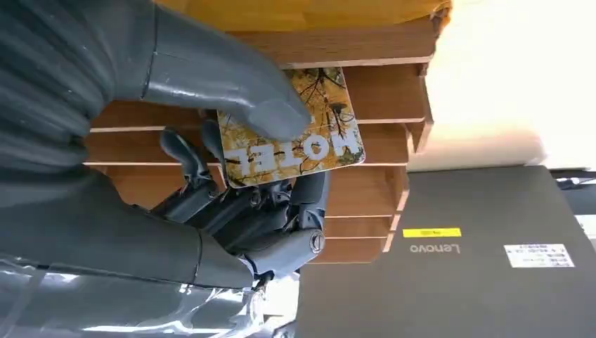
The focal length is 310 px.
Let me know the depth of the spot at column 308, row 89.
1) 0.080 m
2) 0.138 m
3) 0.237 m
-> 2
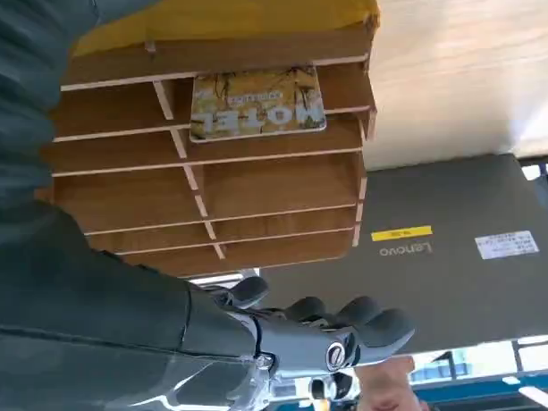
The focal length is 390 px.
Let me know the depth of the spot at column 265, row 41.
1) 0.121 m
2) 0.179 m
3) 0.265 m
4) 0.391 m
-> 2
